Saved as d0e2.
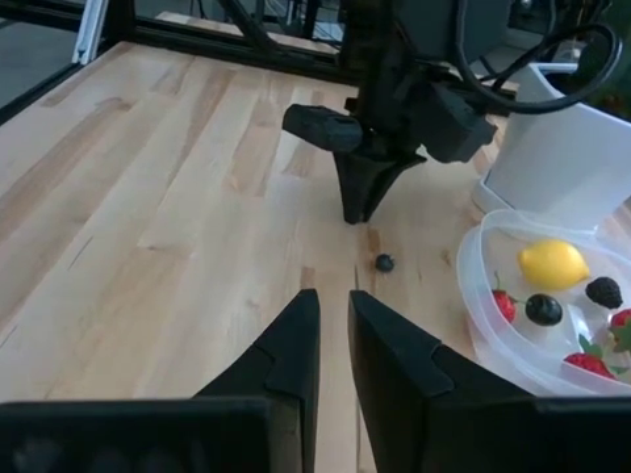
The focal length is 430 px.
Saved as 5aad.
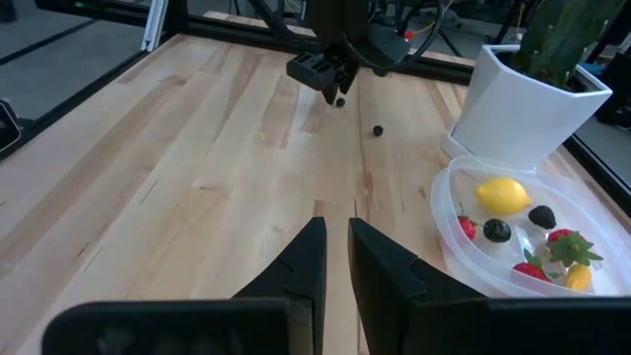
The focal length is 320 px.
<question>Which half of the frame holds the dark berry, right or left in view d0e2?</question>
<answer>Right.</answer>
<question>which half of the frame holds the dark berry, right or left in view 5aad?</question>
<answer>Right.</answer>
